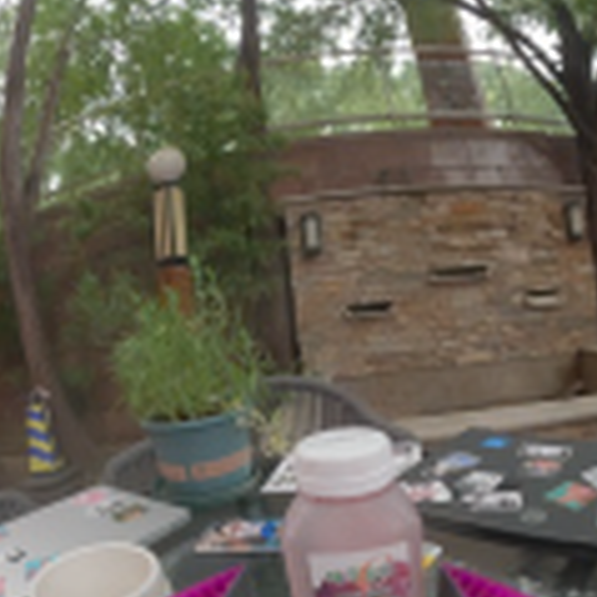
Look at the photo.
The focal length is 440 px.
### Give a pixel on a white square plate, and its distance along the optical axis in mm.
Not in view

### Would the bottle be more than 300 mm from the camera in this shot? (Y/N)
N

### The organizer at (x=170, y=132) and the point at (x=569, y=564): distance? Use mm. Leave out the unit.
No organizer in this image

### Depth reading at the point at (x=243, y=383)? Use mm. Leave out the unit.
548

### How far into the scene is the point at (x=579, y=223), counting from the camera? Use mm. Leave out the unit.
3038

